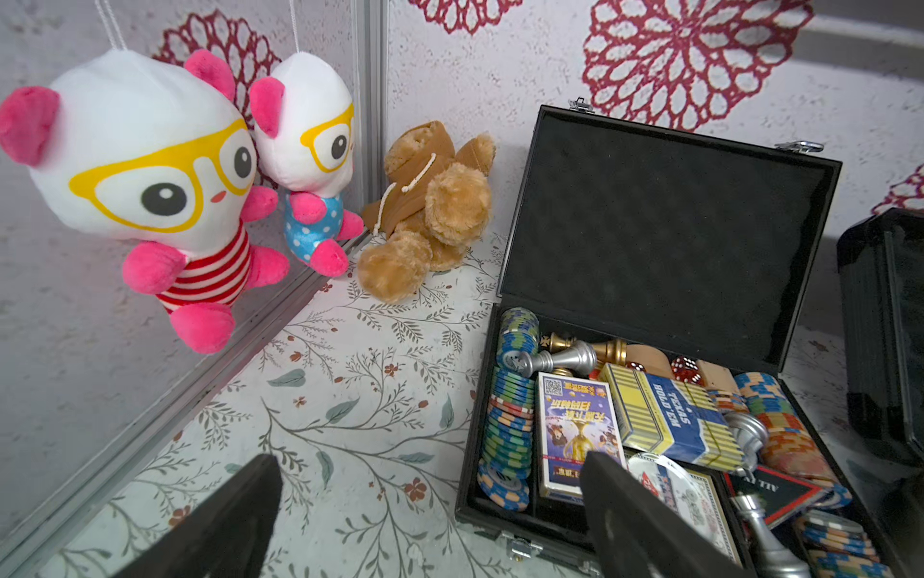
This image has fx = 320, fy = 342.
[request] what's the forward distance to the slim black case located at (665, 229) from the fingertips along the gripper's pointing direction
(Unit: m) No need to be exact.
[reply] 0.27
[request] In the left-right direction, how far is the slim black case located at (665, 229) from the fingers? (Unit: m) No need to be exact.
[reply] right 0.24
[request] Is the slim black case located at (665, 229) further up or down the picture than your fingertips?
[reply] up
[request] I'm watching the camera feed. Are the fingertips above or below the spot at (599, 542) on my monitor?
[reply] above
